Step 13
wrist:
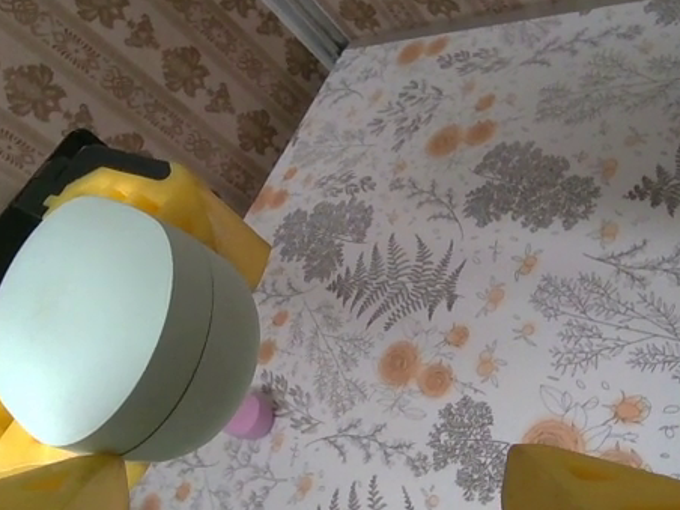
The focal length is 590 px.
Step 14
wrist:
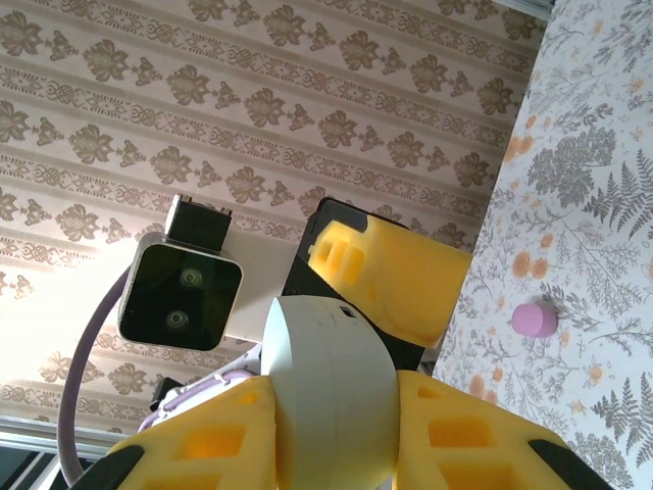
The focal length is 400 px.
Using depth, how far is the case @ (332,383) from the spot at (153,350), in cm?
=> 78.9
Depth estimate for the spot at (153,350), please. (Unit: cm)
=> 76.8
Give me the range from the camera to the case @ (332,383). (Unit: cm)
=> 8.0
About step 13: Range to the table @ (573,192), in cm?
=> 47.4
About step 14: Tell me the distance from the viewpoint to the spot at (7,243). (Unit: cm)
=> 69.6
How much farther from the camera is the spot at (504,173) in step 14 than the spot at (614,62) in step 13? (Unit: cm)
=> 17.1
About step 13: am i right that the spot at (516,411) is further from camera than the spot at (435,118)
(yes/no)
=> no
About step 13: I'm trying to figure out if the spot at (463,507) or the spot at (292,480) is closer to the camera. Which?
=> spot at (463,507)
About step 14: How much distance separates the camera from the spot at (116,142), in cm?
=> 68.9
